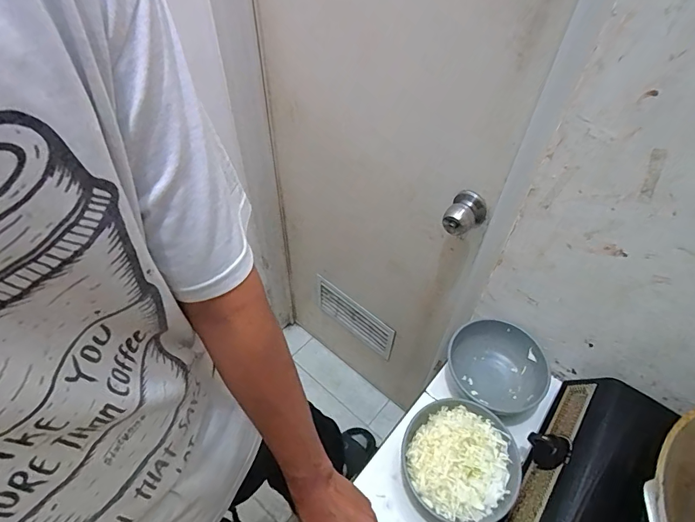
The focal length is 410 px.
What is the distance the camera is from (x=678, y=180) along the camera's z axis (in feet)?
1.294

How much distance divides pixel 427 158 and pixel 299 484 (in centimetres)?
60.2

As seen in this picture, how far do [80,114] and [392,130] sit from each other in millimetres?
673

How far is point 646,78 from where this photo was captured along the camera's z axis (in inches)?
14.47

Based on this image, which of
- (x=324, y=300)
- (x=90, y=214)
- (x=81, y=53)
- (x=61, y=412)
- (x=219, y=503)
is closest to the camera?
(x=81, y=53)

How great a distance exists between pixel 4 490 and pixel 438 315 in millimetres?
879

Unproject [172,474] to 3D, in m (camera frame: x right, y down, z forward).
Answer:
(-0.161, 0.198, 0.395)

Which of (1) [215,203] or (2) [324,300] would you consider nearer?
(1) [215,203]

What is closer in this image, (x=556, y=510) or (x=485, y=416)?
(x=556, y=510)

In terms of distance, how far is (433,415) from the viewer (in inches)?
23.71

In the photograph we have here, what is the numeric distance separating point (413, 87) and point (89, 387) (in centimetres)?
66.4

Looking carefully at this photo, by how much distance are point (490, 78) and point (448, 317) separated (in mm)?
568

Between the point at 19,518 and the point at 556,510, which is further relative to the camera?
the point at 556,510

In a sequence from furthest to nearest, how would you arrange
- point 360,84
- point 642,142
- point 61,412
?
point 360,84
point 642,142
point 61,412

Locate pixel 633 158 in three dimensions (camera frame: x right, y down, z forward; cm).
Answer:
(30.8, -11.0, 41.3)

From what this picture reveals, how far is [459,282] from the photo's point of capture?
879 millimetres

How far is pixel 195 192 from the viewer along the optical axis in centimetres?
28.7

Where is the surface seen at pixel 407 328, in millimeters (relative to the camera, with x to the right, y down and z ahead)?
(180, 197, 1185)

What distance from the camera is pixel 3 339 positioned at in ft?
0.774

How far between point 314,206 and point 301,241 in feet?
0.578

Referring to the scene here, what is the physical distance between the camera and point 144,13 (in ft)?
0.755

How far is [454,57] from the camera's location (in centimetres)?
64.0

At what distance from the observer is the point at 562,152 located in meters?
0.465
